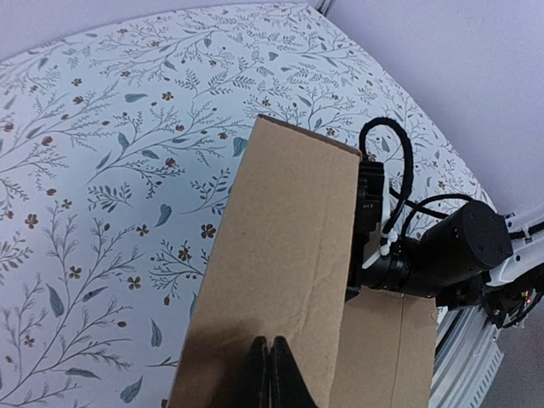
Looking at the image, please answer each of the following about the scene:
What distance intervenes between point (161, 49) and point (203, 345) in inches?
17.93

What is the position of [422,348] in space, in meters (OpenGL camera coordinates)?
(0.189, -0.184, -0.293)

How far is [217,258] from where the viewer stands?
0.11 meters

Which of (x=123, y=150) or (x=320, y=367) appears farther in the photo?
(x=123, y=150)

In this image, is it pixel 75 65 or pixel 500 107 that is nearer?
pixel 75 65

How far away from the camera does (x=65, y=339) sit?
202mm

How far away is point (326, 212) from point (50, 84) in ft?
1.39

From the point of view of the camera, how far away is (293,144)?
14.1cm

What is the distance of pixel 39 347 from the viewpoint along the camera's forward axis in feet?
0.62

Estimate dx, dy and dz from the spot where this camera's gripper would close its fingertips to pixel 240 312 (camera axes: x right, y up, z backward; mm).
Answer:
(-11, 12, -7)

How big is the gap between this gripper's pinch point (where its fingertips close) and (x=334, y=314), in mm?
31

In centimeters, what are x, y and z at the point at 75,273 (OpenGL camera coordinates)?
(-18.9, -7.1, -23.3)

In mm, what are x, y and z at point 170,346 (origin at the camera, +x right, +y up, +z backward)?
(-91, -135, -234)

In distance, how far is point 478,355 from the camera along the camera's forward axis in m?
0.32

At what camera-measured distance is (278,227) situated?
0.391 feet

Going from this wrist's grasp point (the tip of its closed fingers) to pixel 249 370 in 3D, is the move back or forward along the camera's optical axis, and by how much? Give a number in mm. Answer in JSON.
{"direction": "back", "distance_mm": 22}

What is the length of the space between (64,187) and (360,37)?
744 mm

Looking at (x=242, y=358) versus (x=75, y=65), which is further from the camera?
(x=75, y=65)

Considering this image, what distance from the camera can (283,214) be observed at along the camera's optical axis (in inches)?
4.82

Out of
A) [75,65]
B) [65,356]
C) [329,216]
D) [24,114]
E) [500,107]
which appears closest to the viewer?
[329,216]

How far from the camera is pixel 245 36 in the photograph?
0.48m

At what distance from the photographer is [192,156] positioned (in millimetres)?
333

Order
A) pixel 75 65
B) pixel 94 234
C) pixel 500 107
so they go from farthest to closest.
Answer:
pixel 500 107
pixel 75 65
pixel 94 234

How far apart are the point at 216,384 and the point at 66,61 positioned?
479 mm

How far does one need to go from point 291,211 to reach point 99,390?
0.24 metres

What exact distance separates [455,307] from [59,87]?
570mm

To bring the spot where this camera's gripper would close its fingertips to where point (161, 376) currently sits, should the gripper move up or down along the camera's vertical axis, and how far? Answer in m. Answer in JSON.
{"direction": "down", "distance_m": 0.108}
